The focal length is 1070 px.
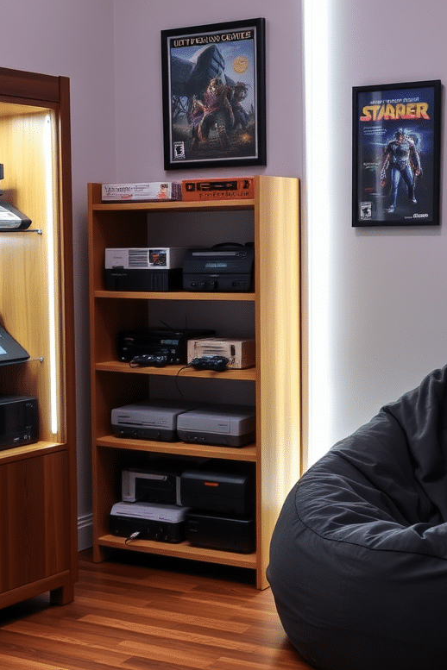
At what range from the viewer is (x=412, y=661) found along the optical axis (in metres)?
2.97

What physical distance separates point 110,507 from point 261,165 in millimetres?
1597

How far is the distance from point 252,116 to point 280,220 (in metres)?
0.54

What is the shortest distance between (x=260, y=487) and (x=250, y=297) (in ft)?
2.41

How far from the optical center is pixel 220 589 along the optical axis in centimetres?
418

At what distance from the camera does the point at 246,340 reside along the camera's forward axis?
429cm

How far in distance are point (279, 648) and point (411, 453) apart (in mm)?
842

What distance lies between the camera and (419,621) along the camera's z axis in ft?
9.62

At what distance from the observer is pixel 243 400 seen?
463 centimetres

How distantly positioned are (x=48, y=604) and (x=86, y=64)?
230cm

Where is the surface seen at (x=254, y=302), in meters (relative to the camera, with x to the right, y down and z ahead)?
(0.12, -0.13, 4.18)

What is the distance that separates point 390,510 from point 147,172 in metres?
1.99

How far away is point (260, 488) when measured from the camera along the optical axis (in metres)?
4.13

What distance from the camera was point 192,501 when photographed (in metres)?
4.33

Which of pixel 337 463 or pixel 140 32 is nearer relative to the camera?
pixel 337 463

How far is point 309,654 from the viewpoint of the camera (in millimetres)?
3255

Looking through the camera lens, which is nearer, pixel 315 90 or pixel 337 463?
pixel 337 463

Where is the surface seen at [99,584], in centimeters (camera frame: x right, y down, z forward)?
(-49, 99, 423)

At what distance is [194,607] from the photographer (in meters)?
3.95

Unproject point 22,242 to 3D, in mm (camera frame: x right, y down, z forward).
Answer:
(-714, -328, 3802)
